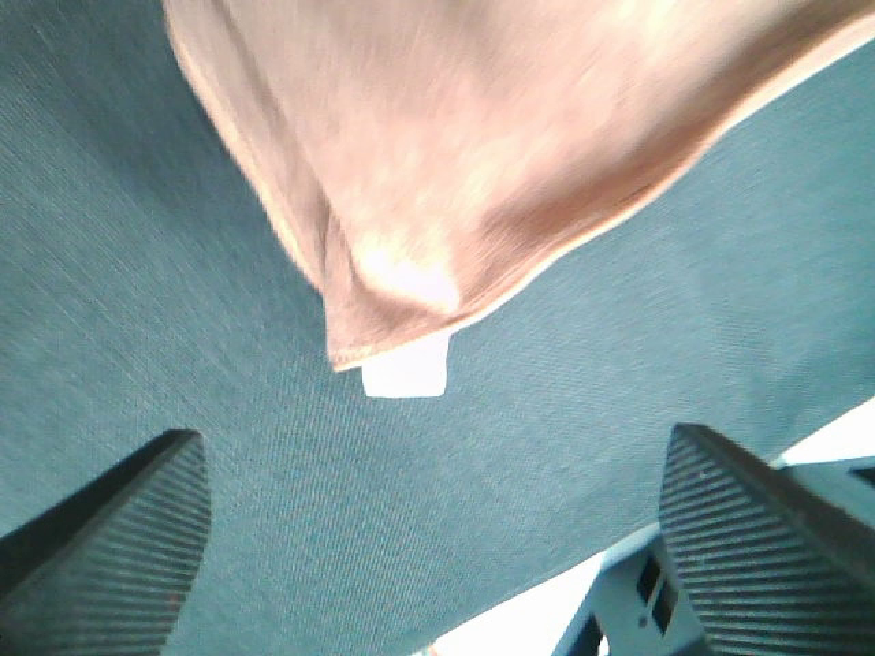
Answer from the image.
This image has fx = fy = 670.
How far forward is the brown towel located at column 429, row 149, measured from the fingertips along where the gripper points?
12.0 centimeters.
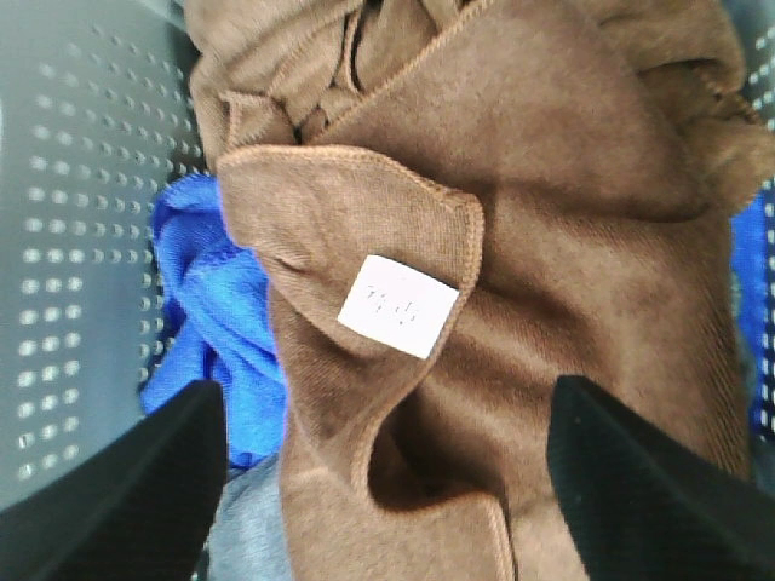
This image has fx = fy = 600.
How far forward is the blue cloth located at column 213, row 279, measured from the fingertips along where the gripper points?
11.3 centimeters.
